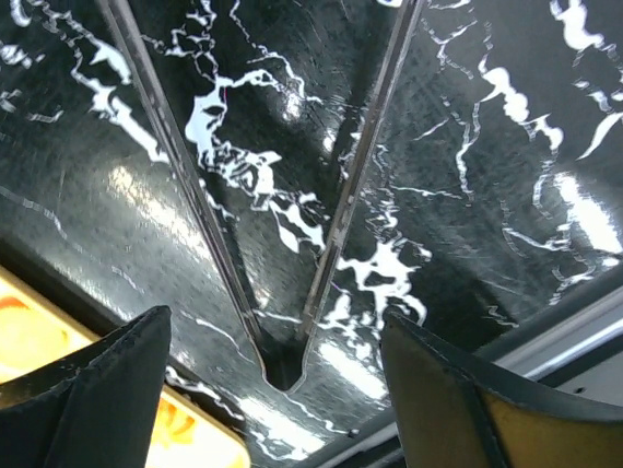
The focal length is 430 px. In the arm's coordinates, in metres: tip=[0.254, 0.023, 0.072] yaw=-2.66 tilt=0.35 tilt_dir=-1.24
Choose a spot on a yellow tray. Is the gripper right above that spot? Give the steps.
Yellow tray: pixel (201, 467)
Spot straight below the gripper: (266, 236)
Error right in the image ≈ -0.049 m
Error up in the image ≈ -0.176 m
Image right, in the arm's axes = (cos(yaw), sin(yaw)) = (cos(-2.66), sin(-2.66)) = (-0.886, -0.463)
Image up, in the arm's axes = (-sin(yaw), cos(yaw)) = (0.463, -0.886)
Move = error right · image right + error up · image up = -0.049 · (-0.886, -0.463) + (-0.176) · (0.463, -0.886) = (-0.038, 0.179) m
Goal = tip + move = (0.254, 0.023) + (-0.038, 0.179) = (0.216, 0.202) m
Distance to move = √((-0.038)² + 0.179²) = 0.183 m
Lined up (within 0.02 m)? 0.183 ≥ 0.02, so no
